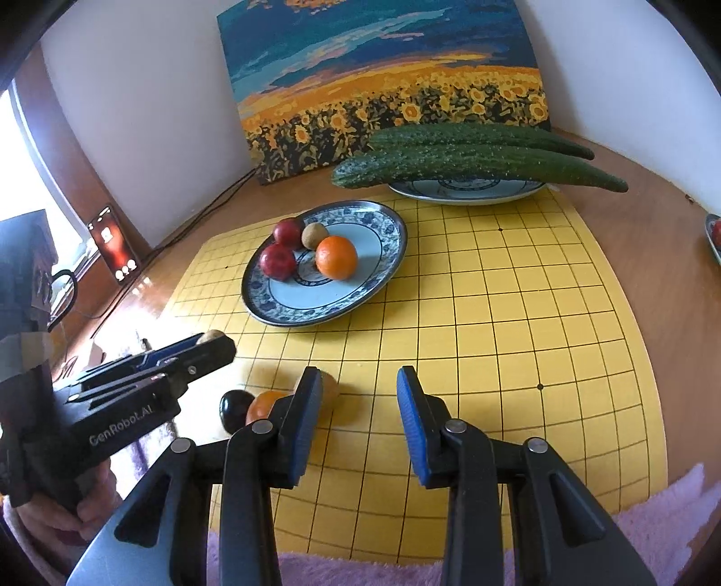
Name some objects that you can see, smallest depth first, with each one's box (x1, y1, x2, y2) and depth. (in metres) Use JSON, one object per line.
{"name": "orange fruit", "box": [246, 390, 291, 425], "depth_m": 0.134}
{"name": "black round object", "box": [219, 389, 255, 435], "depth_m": 0.145}
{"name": "yellow grid board", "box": [159, 188, 667, 563], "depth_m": 0.156}
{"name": "orange fruit", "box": [315, 235, 358, 280], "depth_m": 0.194}
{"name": "green cucumber", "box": [332, 145, 628, 192], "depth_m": 0.199}
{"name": "blue floral plate", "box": [389, 179, 545, 206], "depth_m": 0.232}
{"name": "blue floral plate", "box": [241, 201, 407, 327], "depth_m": 0.235}
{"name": "green cucumber", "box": [369, 122, 595, 160], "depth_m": 0.282}

